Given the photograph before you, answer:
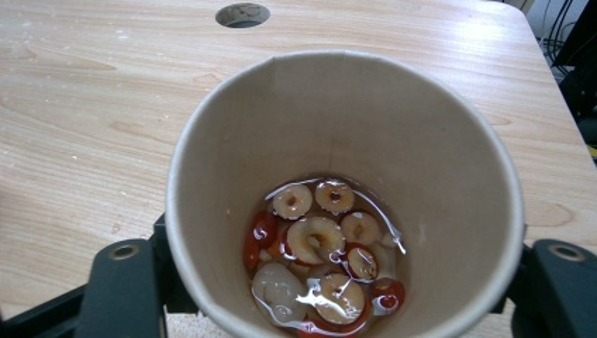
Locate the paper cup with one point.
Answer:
[344, 141]

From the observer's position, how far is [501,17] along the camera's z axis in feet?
0.90

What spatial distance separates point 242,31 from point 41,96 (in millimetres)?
154

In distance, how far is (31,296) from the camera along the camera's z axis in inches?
4.93

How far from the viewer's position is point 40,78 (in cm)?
22.1

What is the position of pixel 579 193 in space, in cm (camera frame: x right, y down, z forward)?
(14.4, 1.3, 15.5)

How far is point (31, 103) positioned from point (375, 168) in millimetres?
227

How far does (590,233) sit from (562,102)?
10.2 cm

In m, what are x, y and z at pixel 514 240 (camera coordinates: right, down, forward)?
(0.046, 0.015, 0.064)

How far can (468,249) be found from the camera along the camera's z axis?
0.08 m

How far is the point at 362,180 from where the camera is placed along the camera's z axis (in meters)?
0.14

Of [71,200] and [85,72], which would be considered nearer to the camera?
[71,200]

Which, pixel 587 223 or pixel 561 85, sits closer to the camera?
pixel 587 223

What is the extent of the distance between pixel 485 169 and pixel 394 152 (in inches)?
1.49

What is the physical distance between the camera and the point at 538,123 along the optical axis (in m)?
0.19

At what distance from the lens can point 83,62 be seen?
23.2 centimetres

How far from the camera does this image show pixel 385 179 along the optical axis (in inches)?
4.98

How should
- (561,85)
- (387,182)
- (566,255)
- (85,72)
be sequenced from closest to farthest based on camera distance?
(566,255) < (387,182) < (85,72) < (561,85)
